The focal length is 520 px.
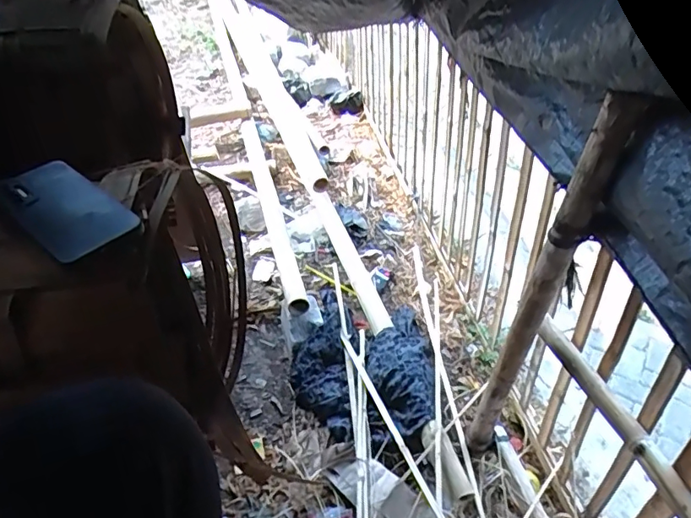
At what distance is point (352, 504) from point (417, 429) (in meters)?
0.24

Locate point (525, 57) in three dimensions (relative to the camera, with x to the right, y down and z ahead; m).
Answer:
(0.278, -0.310, 0.802)

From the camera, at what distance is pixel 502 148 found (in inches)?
51.90

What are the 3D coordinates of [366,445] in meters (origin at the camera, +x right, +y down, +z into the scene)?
(0.053, 0.476, 1.331)

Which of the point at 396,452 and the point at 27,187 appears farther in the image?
the point at 396,452

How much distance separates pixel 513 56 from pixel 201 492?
2.591ft

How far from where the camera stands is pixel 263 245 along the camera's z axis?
2133mm

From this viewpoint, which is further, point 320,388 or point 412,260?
point 412,260

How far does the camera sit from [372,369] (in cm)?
146.5

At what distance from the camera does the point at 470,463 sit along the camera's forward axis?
1215 mm

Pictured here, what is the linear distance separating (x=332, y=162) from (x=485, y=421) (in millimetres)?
1891

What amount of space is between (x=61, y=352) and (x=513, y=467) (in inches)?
43.68

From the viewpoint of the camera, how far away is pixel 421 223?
7.255 feet

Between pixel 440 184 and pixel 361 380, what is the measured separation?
2.986ft

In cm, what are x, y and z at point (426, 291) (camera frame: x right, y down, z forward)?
(28.9, 11.7, 186.9)

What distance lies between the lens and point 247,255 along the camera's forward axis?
2.12m

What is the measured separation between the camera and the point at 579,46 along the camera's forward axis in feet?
2.00

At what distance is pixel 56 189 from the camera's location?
1.700 feet

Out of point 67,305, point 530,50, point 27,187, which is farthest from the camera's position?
point 530,50

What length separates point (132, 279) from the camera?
47.4 centimetres

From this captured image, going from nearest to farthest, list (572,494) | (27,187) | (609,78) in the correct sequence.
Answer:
(27,187)
(609,78)
(572,494)

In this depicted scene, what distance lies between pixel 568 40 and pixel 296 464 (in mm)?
1108

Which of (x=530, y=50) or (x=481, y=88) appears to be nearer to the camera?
(x=530, y=50)
